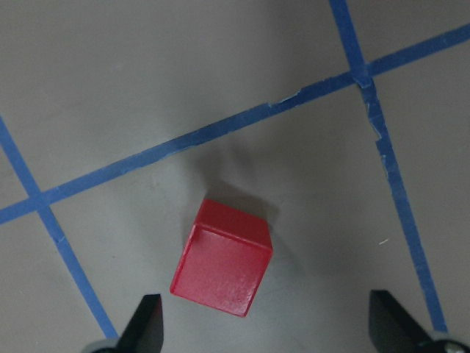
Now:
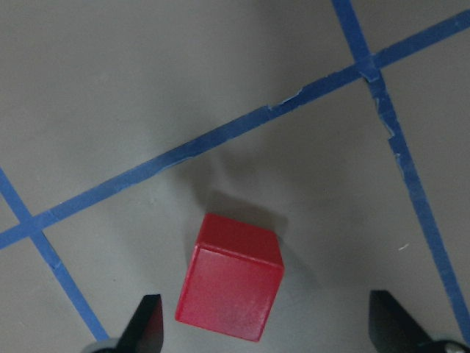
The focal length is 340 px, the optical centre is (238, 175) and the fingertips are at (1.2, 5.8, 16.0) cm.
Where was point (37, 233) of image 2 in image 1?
[45, 208]
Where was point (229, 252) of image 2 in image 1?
[224, 233]
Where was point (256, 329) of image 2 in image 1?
[243, 305]
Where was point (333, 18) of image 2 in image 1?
[332, 28]
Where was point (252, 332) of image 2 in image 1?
[239, 308]
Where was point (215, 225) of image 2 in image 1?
[212, 209]
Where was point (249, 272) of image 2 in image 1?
[240, 252]
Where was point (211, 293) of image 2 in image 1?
[205, 270]
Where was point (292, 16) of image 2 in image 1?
[296, 23]
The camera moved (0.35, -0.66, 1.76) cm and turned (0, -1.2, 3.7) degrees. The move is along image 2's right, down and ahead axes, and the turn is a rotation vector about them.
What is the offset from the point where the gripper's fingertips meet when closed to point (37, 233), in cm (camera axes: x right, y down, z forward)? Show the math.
Same point in image 1: (45, 208)
Lens distortion: small
Corrected for the turn = (45, 208) rotated by (0, 1.2, -3.7) degrees = (57, 220)
Disparity in x = 57 - 37 = 20 px
Pixels from centre = 57 - 238 = -181 px
Depth = (focal length * move right - pixels from centre * move ahead) / disparity = (340 * 0.35 - (-181) * 1.76) / 20 = (119 - (-318.56)) / 20 = 437.56 / 20 = 21.9 cm
Right of the camera = (x - centre x) * depth / focal length = (37 - 238) * 21.9 / 340 = -12.9 cm
Down from the camera = (y - centre y) * depth / focal length = (233 - 175) * 21.9 / 340 = 3.7 cm
Offset = (right, down, depth) - fingertips = (-12.9, 3.7, 21.9) - (1.2, 5.8, 16.0) = (-14.1, -2.1, 5.9) cm
Is that point where the fingertips would close? no
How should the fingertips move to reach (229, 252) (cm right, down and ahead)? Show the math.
Same point in image 1: (224, 233)
Lens distortion: small
Corrected for the turn = (224, 233) rotated by (0, 1.2, -3.7) degrees = (235, 234)
Disparity in y = 234 - 252 = -18 px
Pixels from centre = 234 - 175 = 59 px
Depth = (focal length * move down - pixels from centre * move ahead) / disparity = (340 * (-0.66) - 59 * 1.76) / (-18) = (-224.4 - 103.84) / (-18) = -328.24 / (-18) = 18.2 cm
Right of the camera = (x - centre x) * depth / focal length = (229 - 238) * 18.2 / 340 = -0.5 cm
Down from the camera = (y - centre y) * depth / focal length = (252 - 175) * 18.2 / 340 = 4.1 cm
Offset = (right, down, depth) - fingertips = (-0.5, 4.1, 18.2) - (1.2, 5.8, 16.0) = (-1.7, -1.7, 2.2) cm
Is that point where the fingertips would close? no
